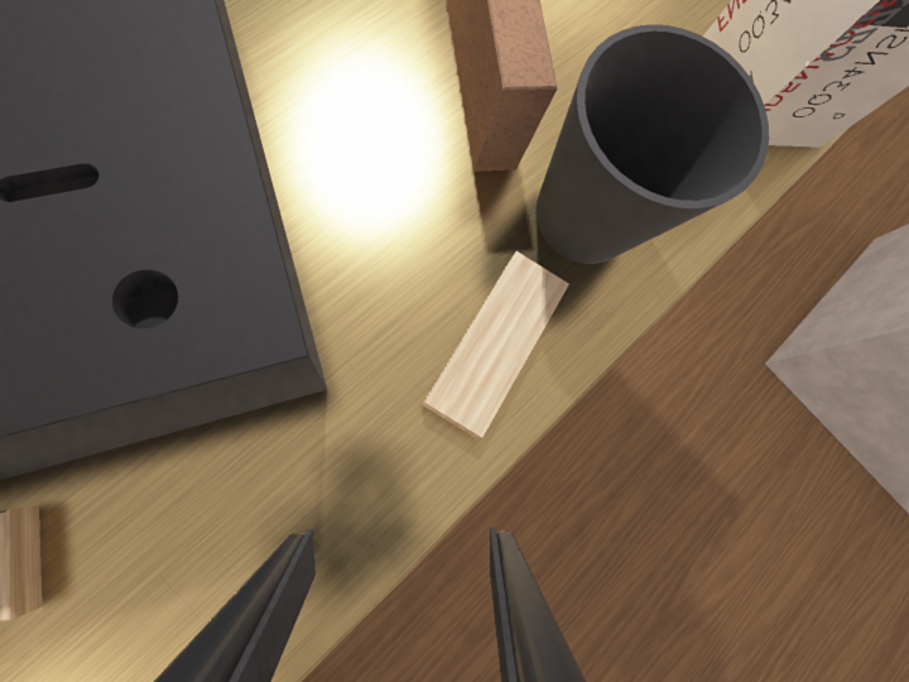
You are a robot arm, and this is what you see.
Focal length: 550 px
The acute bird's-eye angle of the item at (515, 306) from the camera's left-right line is 59°.
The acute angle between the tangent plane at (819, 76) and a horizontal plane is 90°.
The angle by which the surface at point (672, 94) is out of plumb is 8°.
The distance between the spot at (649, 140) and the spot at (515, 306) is 0.10 m.
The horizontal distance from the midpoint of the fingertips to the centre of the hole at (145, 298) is 0.10 m.
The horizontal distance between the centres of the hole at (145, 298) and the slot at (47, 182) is 0.05 m.
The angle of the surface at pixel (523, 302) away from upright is 90°.
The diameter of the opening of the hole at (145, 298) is 0.02 m.
